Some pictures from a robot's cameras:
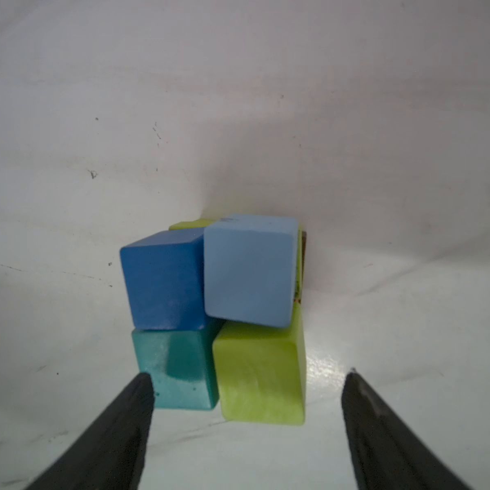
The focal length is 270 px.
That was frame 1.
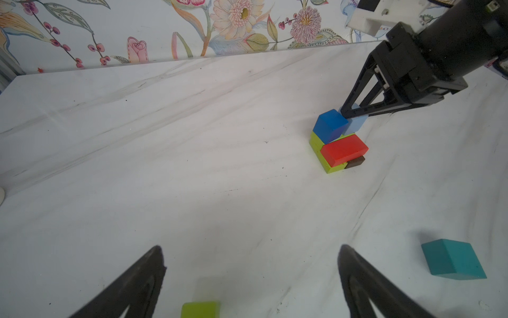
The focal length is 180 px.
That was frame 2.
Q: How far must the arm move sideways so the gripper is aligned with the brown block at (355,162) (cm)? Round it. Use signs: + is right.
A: 16
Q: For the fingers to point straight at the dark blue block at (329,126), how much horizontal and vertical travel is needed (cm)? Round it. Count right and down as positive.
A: 11, -1
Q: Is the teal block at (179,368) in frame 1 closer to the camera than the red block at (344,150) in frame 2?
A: Yes.
